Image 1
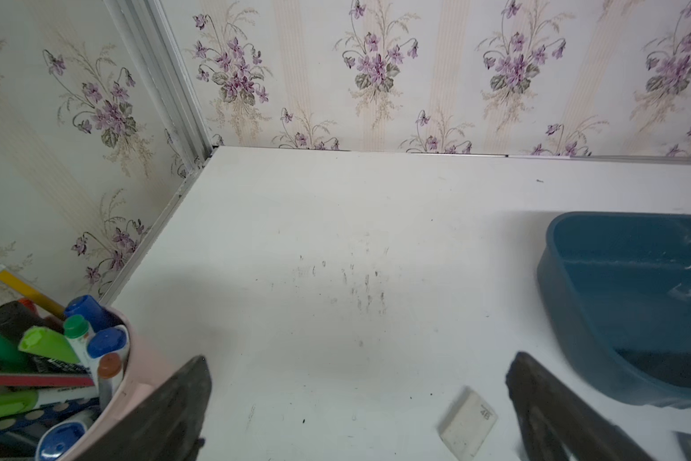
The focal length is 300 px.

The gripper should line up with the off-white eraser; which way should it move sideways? Right.
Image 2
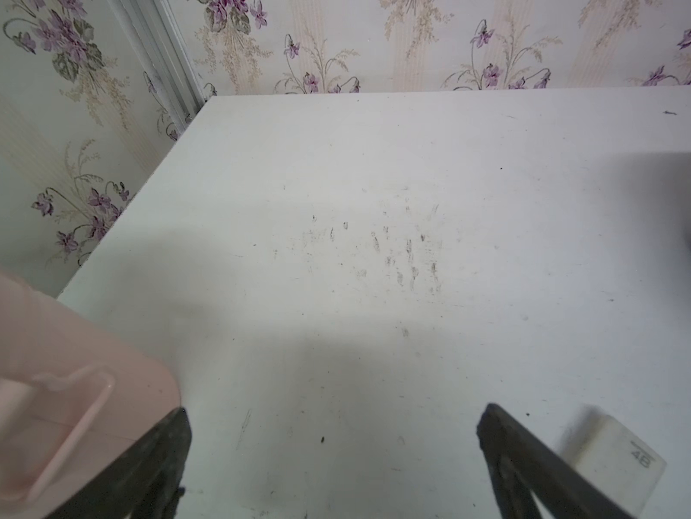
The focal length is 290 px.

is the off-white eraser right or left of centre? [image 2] Right.
